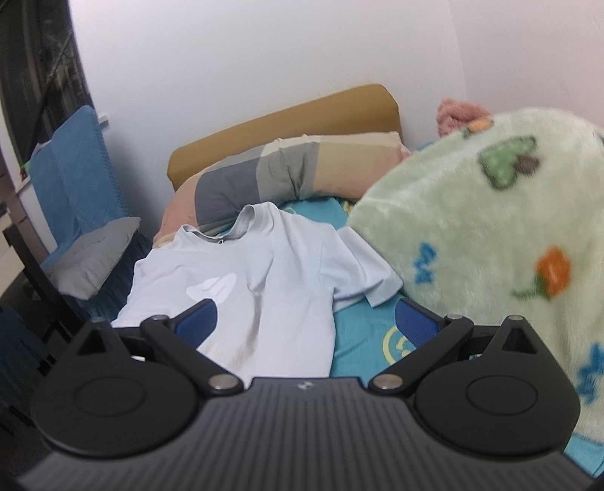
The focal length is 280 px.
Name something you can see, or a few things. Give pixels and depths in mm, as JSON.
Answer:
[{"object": "striped pillow", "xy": [287, 174], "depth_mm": 612}, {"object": "tan headboard", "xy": [287, 124], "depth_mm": 860}, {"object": "fluffy green blanket", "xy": [490, 235], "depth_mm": 230}]

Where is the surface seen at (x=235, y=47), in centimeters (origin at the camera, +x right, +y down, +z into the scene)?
(-25.9, -67.9, 81.5)

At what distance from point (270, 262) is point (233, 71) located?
2.625 ft

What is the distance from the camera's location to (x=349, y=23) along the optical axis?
29.79 inches

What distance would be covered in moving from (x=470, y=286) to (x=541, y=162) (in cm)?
14.3

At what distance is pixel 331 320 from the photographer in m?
0.323

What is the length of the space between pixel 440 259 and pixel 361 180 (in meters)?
0.335

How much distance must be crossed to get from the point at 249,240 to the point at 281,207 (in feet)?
0.563

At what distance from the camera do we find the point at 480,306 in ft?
0.752

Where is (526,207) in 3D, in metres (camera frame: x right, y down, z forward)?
(0.198, -0.027, 0.199)

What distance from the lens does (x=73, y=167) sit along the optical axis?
33.19 inches

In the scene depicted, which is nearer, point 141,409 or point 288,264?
point 141,409

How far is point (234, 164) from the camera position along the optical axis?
67.4 centimetres

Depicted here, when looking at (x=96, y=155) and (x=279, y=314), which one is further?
(x=96, y=155)

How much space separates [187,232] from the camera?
22.07 inches

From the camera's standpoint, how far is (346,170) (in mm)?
590

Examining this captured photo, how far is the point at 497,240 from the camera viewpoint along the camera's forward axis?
0.223 m

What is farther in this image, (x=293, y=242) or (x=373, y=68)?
(x=373, y=68)
